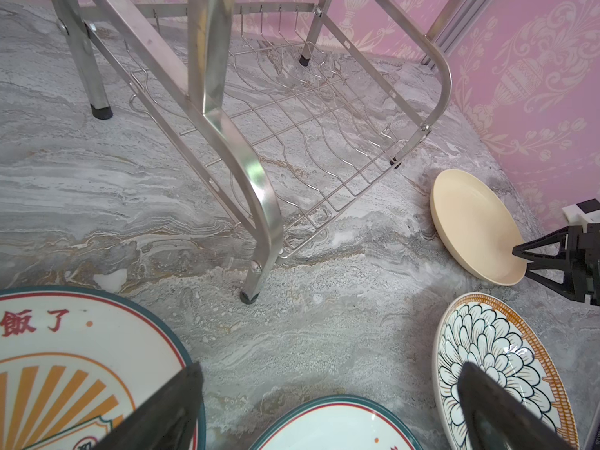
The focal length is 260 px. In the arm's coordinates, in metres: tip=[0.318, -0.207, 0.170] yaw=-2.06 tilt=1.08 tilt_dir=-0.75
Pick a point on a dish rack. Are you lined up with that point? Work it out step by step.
Dish rack: at (276, 88)
Where the gripper would land if lowered vertically: (245, 392)
Error right in the image ~ -0.011 m (as if seen from straight overhead; perspective puts the point's pixel right of the landing spot)
Error up in the image ~ 0.375 m
Image right, in the arm's axes = (cos(yaw), sin(yaw)) = (cos(-2.06), sin(-2.06)) = (-0.470, -0.883)
Image up, in the arm's axes = (-sin(yaw), cos(yaw)) = (0.883, -0.470)
Move = error right * image right + error up * image up = -0.011 * (-0.470, -0.883) + 0.375 * (0.883, -0.470) = (0.336, -0.167) m
Goal = tip + move = (0.318, -0.207) + (0.336, -0.167) = (0.654, -0.374) m
Length of the move = sqrt(0.336**2 + (-0.167)**2) = 0.375 m
Lined up (within 0.02 m)? 0.375 >= 0.02, so no
